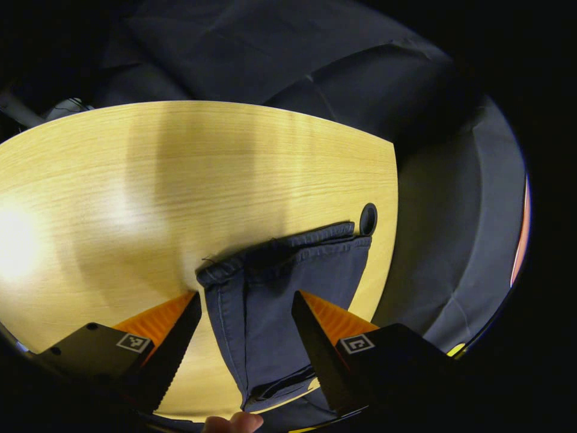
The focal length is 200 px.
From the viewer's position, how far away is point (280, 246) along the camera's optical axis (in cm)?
16.3

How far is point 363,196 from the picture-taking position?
0.815ft

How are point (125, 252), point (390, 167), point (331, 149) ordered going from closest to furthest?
point (125, 252) < point (331, 149) < point (390, 167)

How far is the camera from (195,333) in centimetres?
12.7

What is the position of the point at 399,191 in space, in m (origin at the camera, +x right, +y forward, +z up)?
(0.228, 0.343, 0.057)

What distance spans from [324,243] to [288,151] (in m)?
0.106

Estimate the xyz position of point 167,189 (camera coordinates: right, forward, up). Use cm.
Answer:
(-7.7, 10.6, 2.1)

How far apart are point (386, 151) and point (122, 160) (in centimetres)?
36.2

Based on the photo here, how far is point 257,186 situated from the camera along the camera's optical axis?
0.148m

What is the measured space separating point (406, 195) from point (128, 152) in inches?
16.74

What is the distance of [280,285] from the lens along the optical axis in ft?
0.521

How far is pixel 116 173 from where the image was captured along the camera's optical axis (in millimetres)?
81

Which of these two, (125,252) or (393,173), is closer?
(125,252)

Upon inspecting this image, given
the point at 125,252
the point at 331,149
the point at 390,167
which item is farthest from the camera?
the point at 390,167

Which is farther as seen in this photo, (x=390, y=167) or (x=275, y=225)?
(x=390, y=167)

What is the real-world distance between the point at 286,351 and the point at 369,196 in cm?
26.2

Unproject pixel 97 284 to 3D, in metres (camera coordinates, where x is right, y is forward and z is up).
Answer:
(-0.130, 0.075, -0.056)

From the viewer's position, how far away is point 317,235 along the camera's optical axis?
18.9 centimetres

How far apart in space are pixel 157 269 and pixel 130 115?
0.413 feet

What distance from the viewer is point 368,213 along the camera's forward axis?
0.263 meters

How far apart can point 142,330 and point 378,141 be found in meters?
0.379

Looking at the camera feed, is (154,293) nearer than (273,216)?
Yes

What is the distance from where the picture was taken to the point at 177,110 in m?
0.100
